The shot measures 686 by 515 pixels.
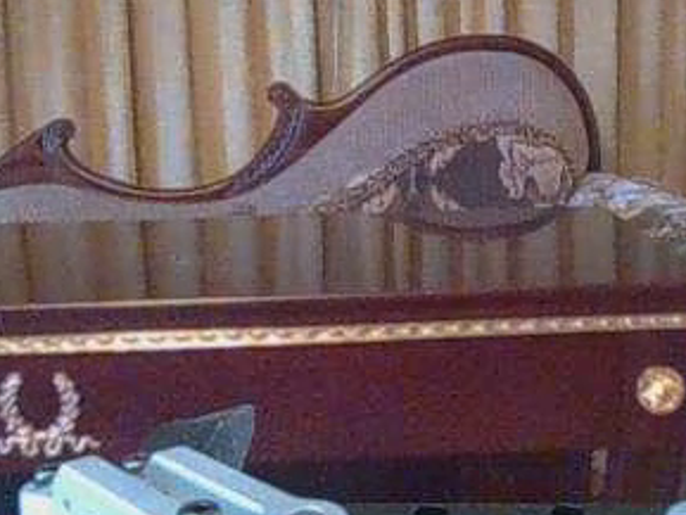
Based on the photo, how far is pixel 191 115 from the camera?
2907 millimetres

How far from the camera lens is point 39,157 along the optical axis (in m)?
2.405

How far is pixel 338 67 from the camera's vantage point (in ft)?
9.373

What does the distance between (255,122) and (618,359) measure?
2232 mm

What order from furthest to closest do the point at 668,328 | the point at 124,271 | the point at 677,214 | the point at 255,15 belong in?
the point at 255,15
the point at 677,214
the point at 124,271
the point at 668,328

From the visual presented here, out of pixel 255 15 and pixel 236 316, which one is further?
pixel 255 15

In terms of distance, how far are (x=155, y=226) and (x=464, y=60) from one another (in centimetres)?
135.8

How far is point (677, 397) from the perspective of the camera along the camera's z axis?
0.805 meters

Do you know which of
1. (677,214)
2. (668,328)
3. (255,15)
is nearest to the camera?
(668,328)

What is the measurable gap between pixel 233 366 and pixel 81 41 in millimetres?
2288

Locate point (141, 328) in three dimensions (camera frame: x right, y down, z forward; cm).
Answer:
(-16.9, 5.9, 80.9)

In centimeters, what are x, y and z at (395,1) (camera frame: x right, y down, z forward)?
(16.3, -79.4, 283.5)

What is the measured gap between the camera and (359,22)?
2.821 meters

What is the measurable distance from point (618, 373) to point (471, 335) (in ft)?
0.448

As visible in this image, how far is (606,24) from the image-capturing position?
2.834m

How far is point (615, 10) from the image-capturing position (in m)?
2.833

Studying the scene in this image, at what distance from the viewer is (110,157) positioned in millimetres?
2921

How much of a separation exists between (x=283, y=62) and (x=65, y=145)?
0.744 meters

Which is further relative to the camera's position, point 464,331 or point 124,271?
point 124,271

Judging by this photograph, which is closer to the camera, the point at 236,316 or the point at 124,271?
the point at 236,316

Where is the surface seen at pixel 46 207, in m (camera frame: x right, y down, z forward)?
(-0.725, -0.126, 2.358)

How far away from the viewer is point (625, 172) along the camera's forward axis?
2.940 m

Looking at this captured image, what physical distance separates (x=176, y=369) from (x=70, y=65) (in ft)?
7.435
